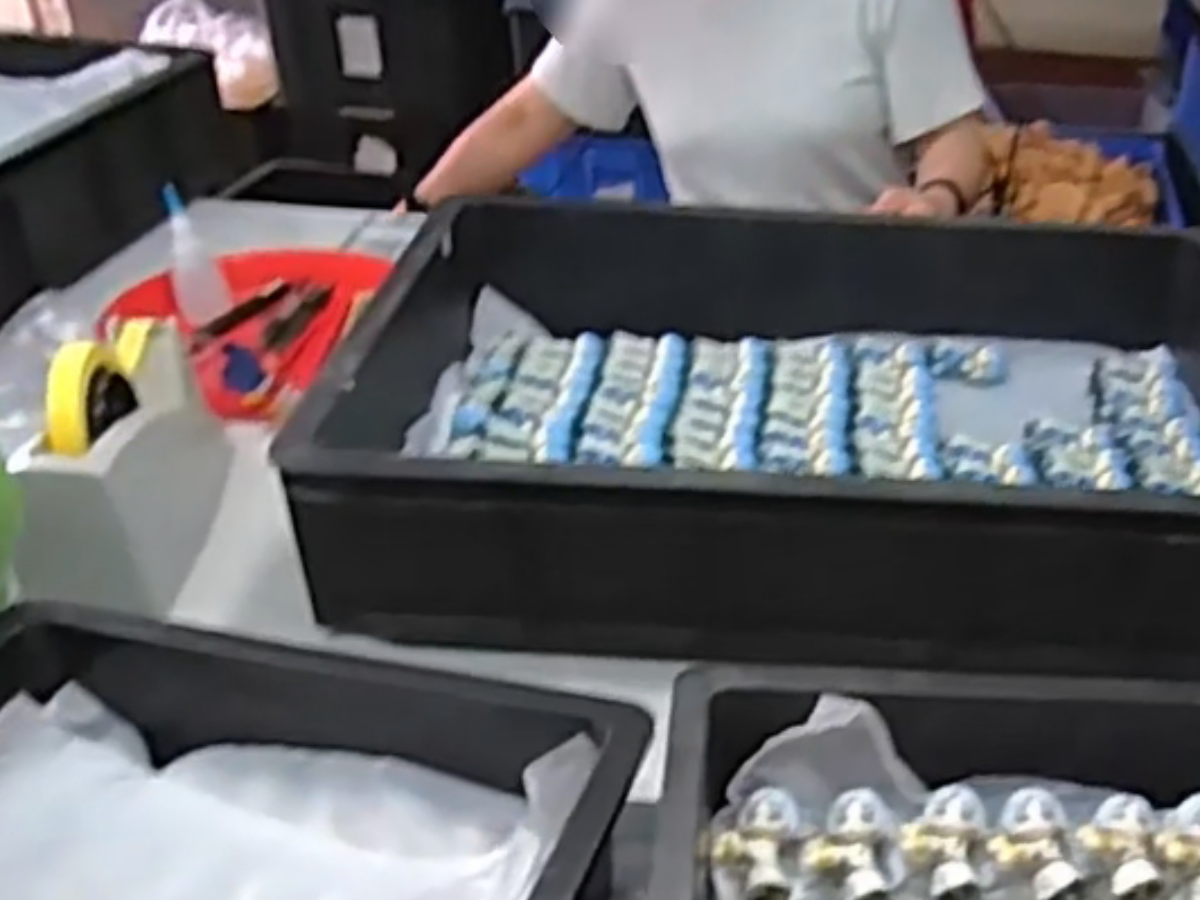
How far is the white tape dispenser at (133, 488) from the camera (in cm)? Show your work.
Opposite edges: (126, 322), (126, 616)
Actual size ≈ 17.8 cm
Apparent size = 616 − 322 = 294 px
Focal length ≈ 1260 px
Depth = focal length × actual size / apparent size = 1260 × 17.8 / 294 = 76.3 cm
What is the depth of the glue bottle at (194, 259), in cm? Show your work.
Opposite edges: (165, 187), (211, 324)
Actual size ≈ 11.7 cm
Apparent size = √((211 − 165)² + (324 − 187)²) = 145 px
Depth = focal length × actual size / apparent size = 1260 × 11.7 / 145 = 101.7 cm
